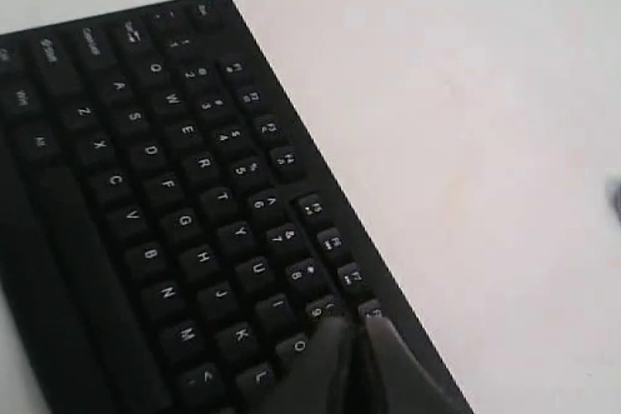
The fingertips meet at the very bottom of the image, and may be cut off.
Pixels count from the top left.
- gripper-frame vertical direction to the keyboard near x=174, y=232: down
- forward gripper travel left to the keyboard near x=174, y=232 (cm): 14.4
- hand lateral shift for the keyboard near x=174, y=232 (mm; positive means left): +72
